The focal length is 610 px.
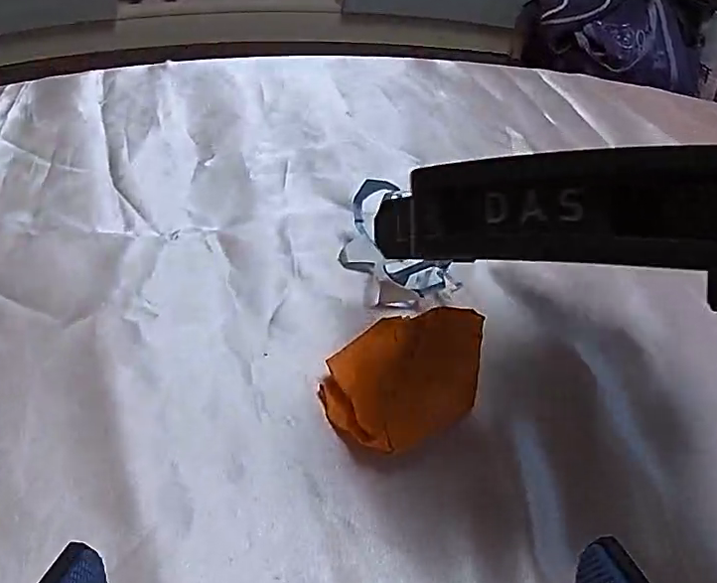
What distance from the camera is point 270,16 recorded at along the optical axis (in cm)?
128.5

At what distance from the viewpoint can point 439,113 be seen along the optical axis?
335 millimetres

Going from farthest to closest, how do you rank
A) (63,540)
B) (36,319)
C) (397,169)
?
(397,169) → (36,319) → (63,540)

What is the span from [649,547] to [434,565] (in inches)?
2.87

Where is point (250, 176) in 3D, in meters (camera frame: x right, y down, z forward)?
(-0.047, -0.052, 0.266)

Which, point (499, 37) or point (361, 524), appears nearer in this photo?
point (361, 524)

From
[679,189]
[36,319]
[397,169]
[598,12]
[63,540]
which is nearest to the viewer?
[679,189]

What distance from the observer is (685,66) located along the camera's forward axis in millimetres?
1361

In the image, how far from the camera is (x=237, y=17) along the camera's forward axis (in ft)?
4.15

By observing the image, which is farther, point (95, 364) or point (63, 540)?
point (95, 364)

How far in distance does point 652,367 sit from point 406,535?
0.13 meters

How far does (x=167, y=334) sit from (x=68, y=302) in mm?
41

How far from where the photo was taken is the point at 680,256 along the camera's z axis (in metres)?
0.08

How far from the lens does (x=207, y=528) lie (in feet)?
0.50

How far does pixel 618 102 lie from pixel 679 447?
0.29m

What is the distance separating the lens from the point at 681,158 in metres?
0.08

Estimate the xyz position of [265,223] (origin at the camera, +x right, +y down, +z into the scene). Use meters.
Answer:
(-0.037, -0.027, 0.243)

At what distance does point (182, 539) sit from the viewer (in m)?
0.15

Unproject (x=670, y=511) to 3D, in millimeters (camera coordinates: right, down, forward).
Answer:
(105, 70, 175)

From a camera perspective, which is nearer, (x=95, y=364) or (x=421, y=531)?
(x=421, y=531)

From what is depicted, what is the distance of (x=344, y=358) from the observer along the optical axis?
0.18m

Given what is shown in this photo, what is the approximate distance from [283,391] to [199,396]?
1.04 inches

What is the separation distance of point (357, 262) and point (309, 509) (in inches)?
4.01
